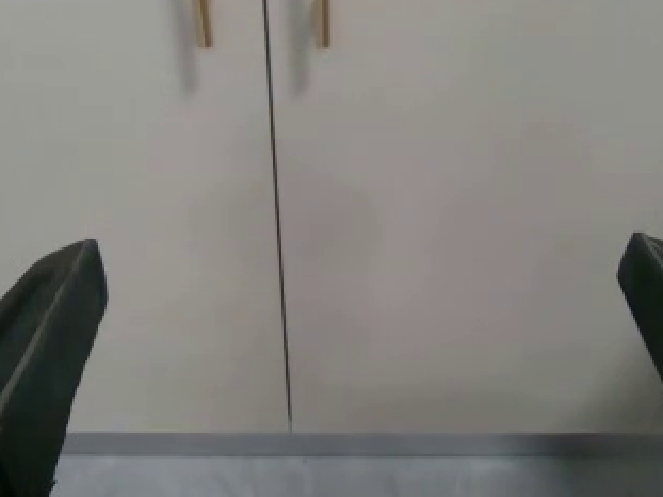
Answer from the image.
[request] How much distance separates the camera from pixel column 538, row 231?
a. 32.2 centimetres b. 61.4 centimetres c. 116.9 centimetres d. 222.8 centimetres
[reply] b.
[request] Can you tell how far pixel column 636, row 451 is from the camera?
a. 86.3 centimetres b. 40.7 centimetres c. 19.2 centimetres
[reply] a.
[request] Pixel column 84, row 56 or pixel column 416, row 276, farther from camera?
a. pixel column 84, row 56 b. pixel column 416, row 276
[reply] b.
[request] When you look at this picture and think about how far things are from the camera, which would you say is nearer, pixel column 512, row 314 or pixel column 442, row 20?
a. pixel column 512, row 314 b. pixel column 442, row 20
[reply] b.
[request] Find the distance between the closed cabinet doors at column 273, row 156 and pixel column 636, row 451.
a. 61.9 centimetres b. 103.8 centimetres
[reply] a.
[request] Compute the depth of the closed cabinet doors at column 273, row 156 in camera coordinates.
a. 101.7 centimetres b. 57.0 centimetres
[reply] b.
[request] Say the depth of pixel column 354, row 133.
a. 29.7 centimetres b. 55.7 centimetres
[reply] b.
